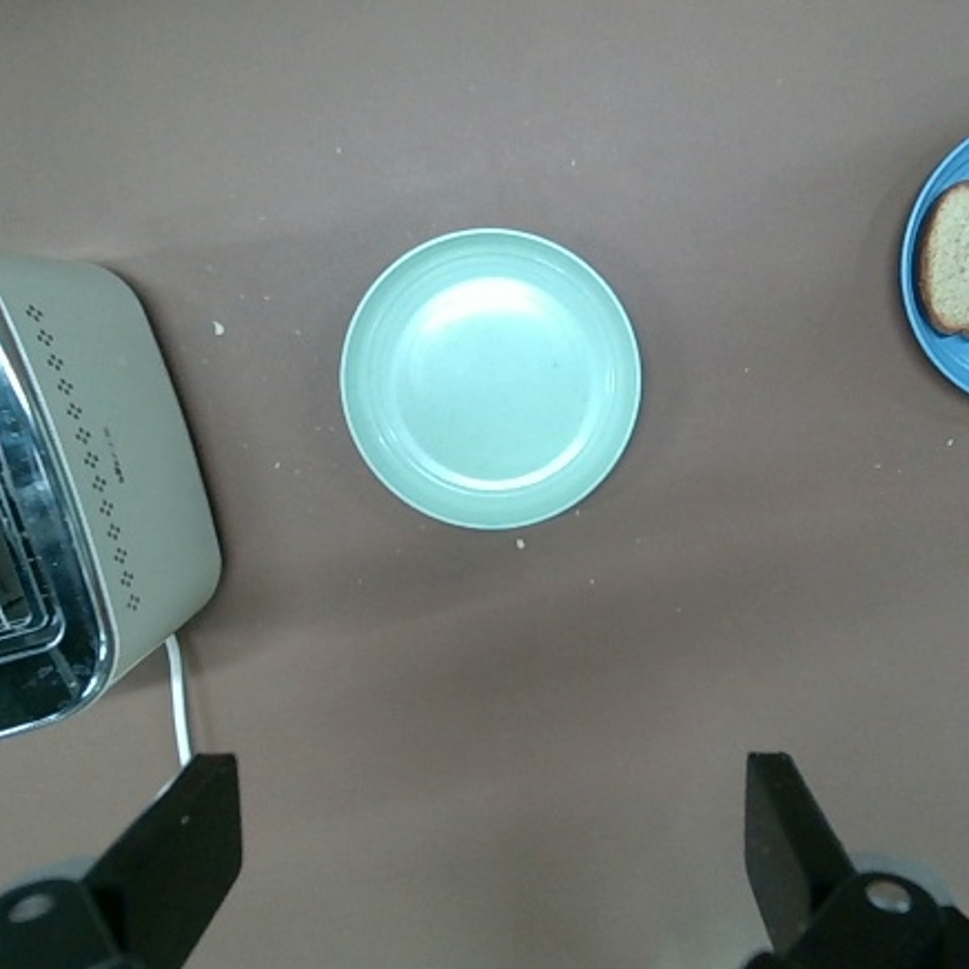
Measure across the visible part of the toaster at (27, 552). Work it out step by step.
Real span: about 24.6 cm
Opposite edges: (27, 258), (27, 728)
Span in pixels = 728 - 258 = 470 px
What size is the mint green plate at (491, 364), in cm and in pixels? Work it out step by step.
Real span: about 19.9 cm
Opposite edges: (491, 229), (491, 528)
Span in pixels = 528 - 229 = 299 px
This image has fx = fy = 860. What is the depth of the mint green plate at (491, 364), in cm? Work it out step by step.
Depth = focal length * real span / span in pixels = 860 * 19.9 / 299 = 57.2 cm
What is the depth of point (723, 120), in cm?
57.0
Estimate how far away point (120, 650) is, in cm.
44.4
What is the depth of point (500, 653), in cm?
61.9
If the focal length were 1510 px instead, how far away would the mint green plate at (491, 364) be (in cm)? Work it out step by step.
Depth = focal length * real span / span in pixels = 1510 * 19.9 / 299 = 100.5 cm
